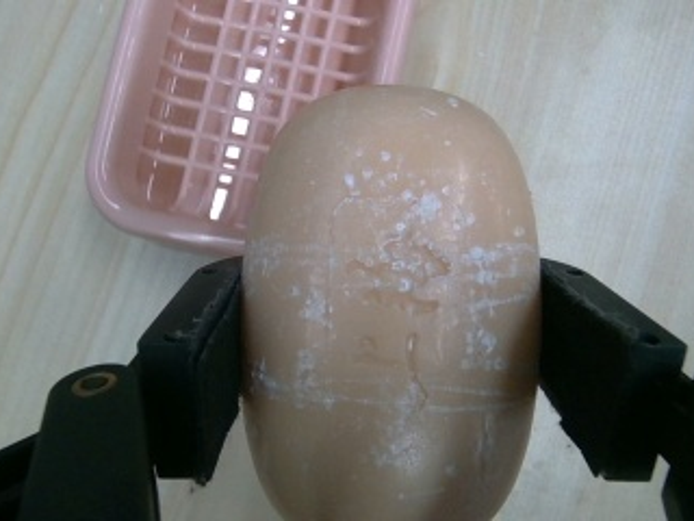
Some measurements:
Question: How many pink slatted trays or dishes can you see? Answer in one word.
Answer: One

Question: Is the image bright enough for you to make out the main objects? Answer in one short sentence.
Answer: Yes, the lighting is adequate and the main objects are easy to make out.

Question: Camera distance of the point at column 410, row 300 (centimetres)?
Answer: 7.4 centimetres.

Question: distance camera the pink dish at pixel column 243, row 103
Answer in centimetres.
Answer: 16.0 centimetres.

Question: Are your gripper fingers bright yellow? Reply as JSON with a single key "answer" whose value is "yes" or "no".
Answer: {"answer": "no"}

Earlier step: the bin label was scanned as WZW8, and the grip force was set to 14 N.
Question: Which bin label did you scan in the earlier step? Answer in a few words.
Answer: Bin label WZW8

